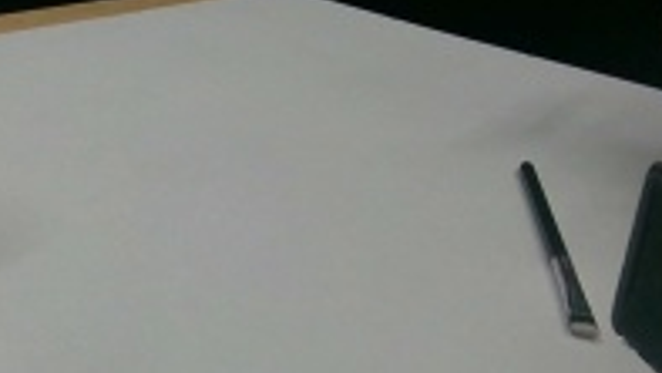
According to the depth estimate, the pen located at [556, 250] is 13.0 in from the camera.
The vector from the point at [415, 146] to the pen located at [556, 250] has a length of 4.7 in.
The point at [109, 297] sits 9.6 in from the camera.
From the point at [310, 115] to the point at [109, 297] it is 8.8 in.
